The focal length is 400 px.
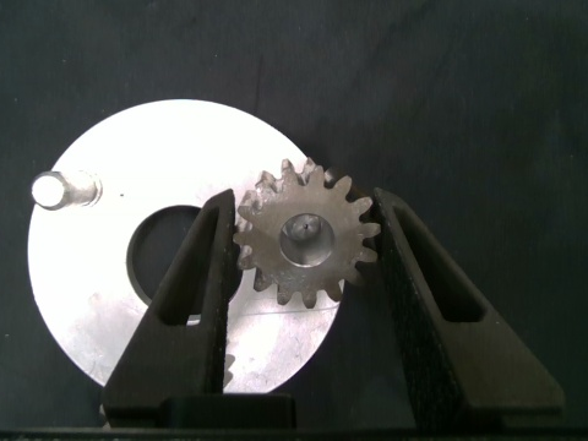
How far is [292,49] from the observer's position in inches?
6.54

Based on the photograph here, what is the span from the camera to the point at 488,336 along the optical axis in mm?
76

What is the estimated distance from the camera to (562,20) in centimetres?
17.0

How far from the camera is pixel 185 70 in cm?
16.5

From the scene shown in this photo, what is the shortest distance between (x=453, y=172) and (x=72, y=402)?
0.664 ft

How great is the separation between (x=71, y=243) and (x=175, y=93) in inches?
3.07

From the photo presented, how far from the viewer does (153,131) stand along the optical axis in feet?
0.522

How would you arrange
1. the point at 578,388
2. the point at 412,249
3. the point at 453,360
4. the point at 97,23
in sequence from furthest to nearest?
the point at 578,388 > the point at 97,23 > the point at 412,249 > the point at 453,360

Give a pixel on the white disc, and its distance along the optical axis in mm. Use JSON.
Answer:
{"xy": [102, 305], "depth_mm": 168}

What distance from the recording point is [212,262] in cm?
8.8

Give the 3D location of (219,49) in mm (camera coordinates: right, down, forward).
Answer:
(-31, -72, 165)

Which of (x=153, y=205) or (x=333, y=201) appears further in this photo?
(x=153, y=205)

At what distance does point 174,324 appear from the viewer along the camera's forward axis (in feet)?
0.265

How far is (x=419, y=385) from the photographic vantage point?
0.084 m

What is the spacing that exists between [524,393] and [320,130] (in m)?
0.126

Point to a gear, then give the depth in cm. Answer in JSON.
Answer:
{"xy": [306, 239], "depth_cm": 11.7}

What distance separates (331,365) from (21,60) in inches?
7.52

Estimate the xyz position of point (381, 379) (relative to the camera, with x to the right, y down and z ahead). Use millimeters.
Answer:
(40, 73, 185)

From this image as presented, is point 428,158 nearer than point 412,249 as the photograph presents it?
No
